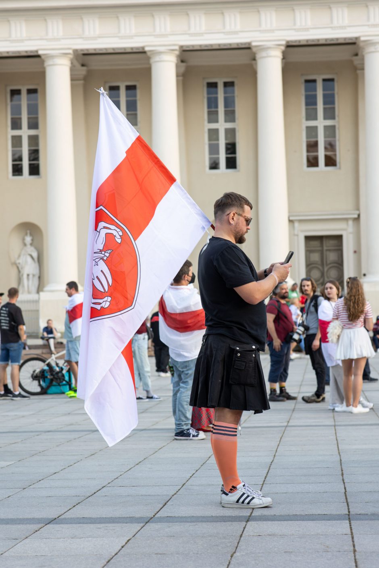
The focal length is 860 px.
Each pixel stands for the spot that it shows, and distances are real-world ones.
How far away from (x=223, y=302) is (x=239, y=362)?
39 cm

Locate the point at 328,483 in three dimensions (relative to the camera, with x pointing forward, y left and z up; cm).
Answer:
(602, -97, -139)

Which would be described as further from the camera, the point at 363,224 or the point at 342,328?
the point at 363,224

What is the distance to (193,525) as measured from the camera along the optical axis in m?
4.83

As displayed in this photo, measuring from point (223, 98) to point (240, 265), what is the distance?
90.8 ft

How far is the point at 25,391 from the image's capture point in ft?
49.0

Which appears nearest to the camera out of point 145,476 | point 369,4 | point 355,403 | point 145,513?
point 145,513

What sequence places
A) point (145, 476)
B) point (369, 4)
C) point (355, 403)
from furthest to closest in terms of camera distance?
point (369, 4) → point (355, 403) → point (145, 476)

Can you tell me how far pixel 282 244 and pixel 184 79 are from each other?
7.66m

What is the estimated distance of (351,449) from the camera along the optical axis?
25.0ft

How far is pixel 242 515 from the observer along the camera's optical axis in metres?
5.07

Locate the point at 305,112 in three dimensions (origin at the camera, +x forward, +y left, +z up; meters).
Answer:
(31.81, -4.26, 6.31)

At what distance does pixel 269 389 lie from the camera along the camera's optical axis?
43.3ft

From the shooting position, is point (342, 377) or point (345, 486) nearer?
point (345, 486)

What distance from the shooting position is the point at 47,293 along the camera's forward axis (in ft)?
94.8

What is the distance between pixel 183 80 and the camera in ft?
105

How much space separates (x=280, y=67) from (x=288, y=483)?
2475cm

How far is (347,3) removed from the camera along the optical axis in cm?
2828

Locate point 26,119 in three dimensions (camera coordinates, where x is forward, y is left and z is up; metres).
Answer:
(32.41, 6.13, 6.20)

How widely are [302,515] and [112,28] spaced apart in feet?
85.0

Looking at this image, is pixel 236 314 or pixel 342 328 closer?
pixel 236 314

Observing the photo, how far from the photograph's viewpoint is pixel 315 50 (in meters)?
31.3

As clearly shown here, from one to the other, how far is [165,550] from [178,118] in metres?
28.3
